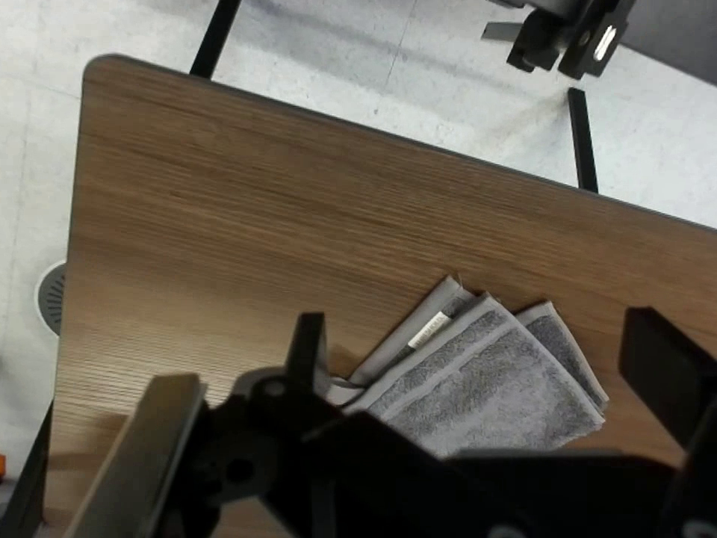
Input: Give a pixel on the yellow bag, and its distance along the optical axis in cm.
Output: yellow bag not found
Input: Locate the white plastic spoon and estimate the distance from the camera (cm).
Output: white plastic spoon not found
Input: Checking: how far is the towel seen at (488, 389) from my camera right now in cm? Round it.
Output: ~48 centimetres
